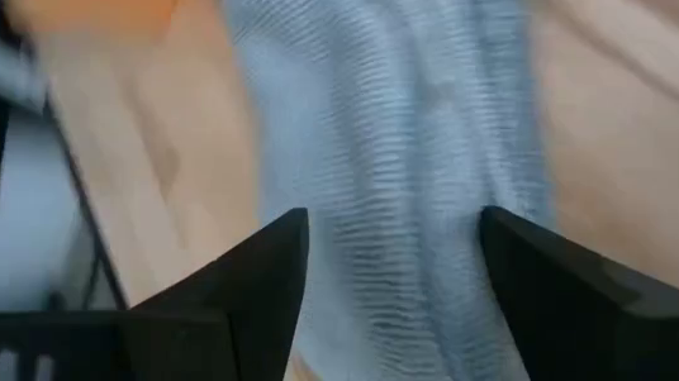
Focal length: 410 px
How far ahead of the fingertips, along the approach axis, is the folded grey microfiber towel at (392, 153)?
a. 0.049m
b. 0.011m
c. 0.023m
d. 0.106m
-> c.
